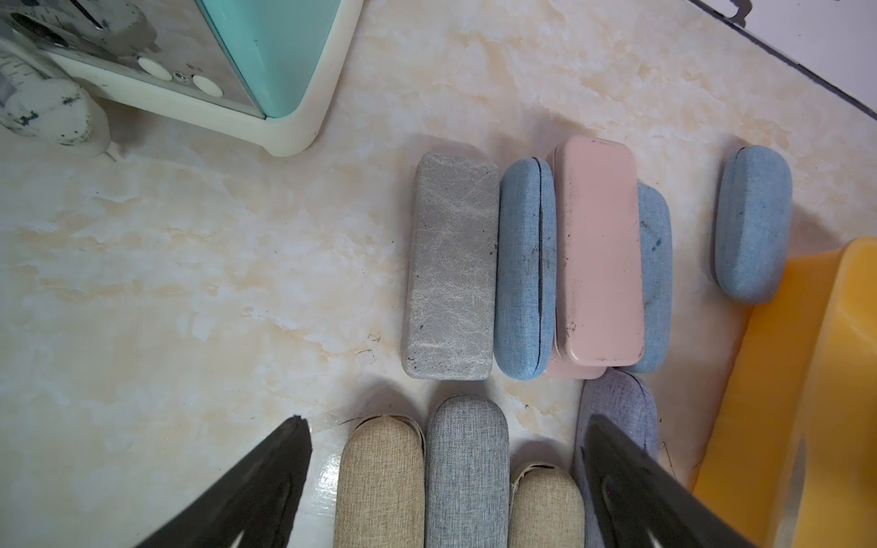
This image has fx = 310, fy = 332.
Q: fingertip offset to the broad blue case at (528,208) in gripper frame? Round it. Approximately 2 inches to the right, 1 inch up and 6 inches forward.
Tell me how much farther the gripper must advance to line up with the pink case at (601,329). Round it. Still 4 inches.
With respect to the gripper, is the pink case at (601,329) located on the left or on the right? I'm going with right.
